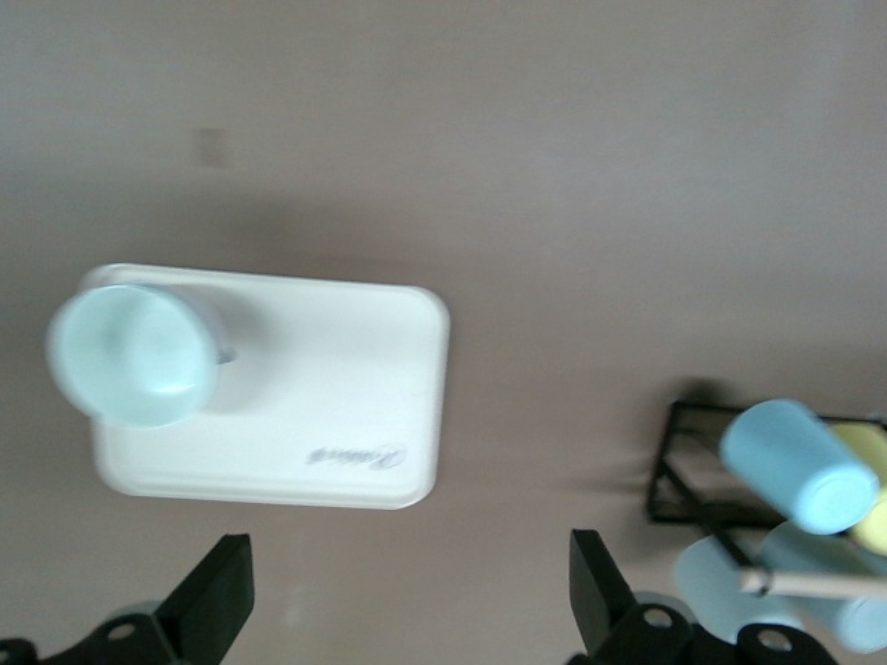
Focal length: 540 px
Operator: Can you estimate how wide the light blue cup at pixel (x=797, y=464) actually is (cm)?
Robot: 7.0 cm.
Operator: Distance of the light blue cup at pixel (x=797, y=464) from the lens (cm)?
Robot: 37.2 cm.
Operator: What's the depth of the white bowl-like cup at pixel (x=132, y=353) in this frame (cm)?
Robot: 45.9 cm.
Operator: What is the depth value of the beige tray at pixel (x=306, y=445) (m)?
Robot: 0.511 m.
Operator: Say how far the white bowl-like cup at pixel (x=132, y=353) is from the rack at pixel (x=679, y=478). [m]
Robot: 0.499 m.
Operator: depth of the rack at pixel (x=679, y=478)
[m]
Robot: 0.491 m.
